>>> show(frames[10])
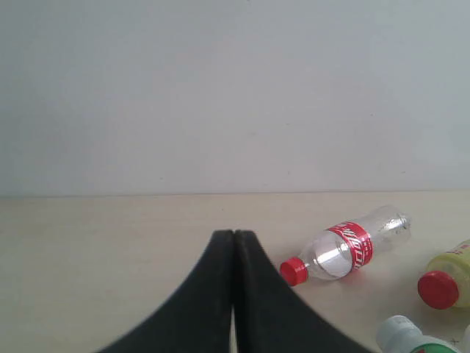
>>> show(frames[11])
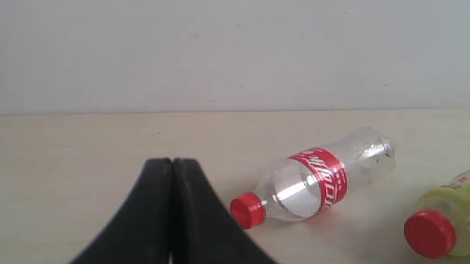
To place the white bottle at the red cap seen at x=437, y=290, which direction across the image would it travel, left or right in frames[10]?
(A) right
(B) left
A
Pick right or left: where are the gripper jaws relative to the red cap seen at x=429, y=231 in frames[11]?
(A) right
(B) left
B
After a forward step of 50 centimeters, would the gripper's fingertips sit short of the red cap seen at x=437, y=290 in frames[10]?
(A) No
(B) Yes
A
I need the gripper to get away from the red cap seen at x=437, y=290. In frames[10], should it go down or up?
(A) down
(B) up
B
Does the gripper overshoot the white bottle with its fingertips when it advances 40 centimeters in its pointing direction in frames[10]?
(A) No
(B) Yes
B
